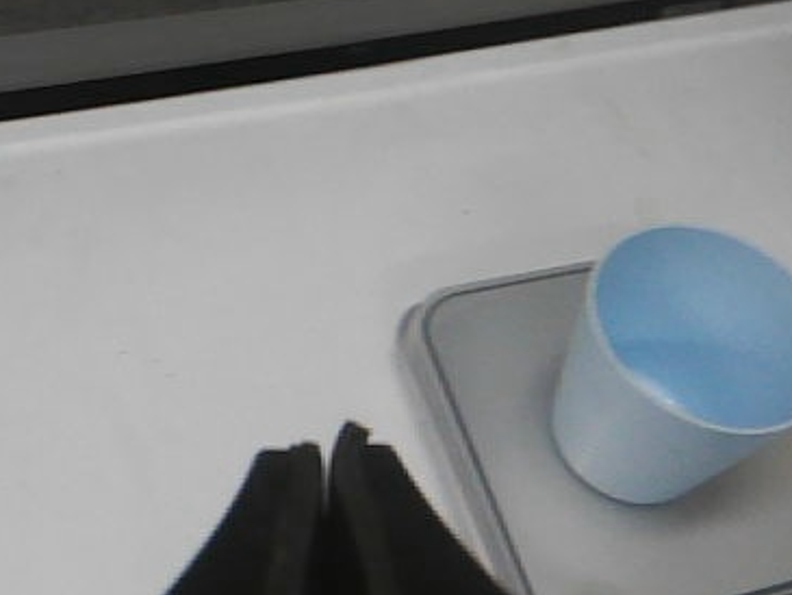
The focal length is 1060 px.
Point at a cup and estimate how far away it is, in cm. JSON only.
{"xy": [699, 357], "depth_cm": 37.0}
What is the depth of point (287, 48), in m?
0.533
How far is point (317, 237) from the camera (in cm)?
48.1
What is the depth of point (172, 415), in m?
0.423
